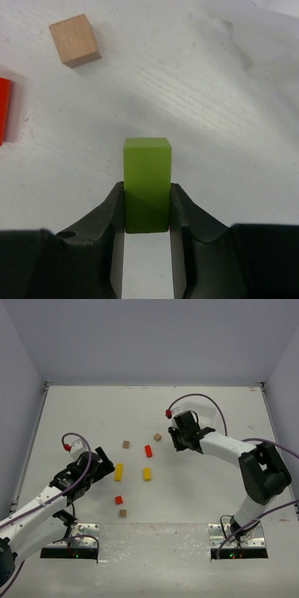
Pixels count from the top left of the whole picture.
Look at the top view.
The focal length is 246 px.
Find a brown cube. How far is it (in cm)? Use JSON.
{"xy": [75, 40], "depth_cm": 15.5}
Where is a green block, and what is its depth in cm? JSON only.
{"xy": [147, 163], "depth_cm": 12.1}
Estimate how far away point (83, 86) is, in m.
0.183
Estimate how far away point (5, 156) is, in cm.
19.0
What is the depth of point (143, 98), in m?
0.187
